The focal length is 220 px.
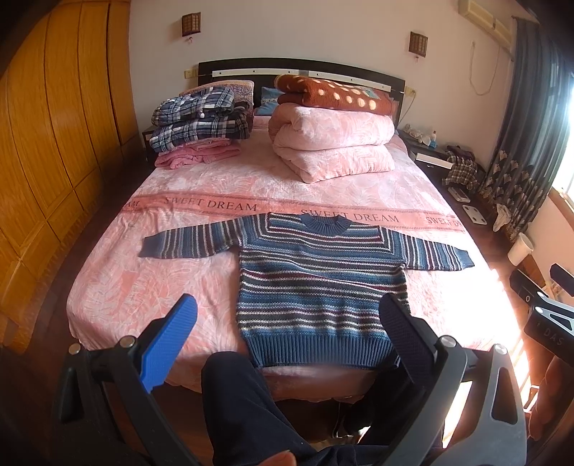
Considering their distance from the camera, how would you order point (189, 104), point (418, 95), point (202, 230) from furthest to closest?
1. point (418, 95)
2. point (189, 104)
3. point (202, 230)

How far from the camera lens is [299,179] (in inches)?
39.97

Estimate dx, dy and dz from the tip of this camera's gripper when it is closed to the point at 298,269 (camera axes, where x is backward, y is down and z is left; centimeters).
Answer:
(-49.9, 6.3, -2.9)

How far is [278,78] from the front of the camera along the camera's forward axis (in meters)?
0.933

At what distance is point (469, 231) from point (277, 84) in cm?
198.7

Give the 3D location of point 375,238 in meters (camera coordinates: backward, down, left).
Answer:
(-0.749, 0.014, -0.311)

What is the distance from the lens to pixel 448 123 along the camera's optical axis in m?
1.710

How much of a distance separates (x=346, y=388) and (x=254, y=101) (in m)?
2.088

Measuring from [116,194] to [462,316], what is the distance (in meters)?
2.443

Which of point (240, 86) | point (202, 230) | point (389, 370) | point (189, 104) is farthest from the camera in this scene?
point (240, 86)

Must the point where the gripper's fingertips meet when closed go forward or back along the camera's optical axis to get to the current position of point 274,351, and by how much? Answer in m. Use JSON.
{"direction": "forward", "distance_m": 0.334}

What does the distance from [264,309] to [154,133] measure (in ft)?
3.610

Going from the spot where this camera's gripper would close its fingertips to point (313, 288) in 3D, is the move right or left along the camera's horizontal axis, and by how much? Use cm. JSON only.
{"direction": "right", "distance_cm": 6.6}

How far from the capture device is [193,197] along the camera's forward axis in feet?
2.823

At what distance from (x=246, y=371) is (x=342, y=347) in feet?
0.774

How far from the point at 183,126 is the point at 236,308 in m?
0.950

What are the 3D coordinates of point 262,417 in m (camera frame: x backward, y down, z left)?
(-0.299, 0.335, 0.048)

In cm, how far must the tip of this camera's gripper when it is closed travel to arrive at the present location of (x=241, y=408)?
34.6

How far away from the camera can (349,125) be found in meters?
0.872

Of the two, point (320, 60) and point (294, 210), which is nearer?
point (294, 210)

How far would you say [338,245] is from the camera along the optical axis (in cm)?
72.7

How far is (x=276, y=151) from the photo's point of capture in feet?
3.679

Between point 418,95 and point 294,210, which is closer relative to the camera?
point 294,210

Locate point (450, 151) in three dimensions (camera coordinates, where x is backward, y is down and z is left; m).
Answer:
(-1.795, -0.913, -1.767)

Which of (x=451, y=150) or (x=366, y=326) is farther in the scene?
(x=451, y=150)

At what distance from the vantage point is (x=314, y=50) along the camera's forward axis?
1.425m

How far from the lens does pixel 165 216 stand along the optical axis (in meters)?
0.769
